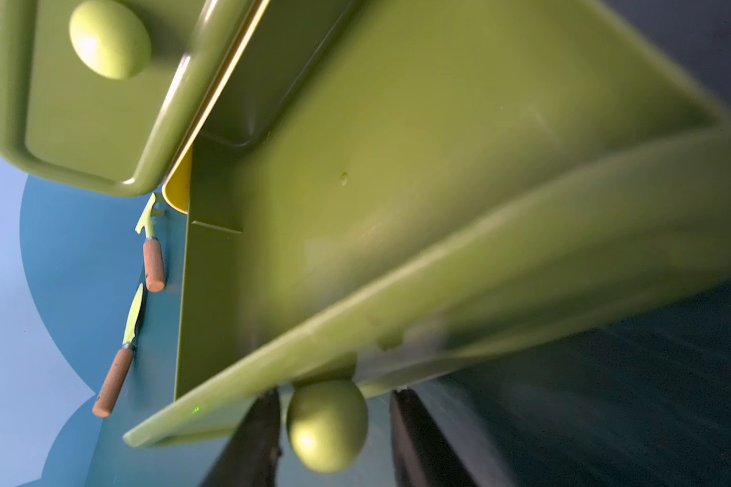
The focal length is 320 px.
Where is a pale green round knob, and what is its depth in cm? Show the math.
Location: (111, 40)
Opposite edges: (84, 63), (134, 13)
Apparent size = √((134 − 84)² + (63 − 13)²) = 71 px
Real size ≈ 2.3 cm
Depth = focal length × real size ÷ apparent size = 320 × 2.3 ÷ 71 = 10.4 cm
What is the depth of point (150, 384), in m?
0.37
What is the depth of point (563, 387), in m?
0.09
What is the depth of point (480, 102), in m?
0.09
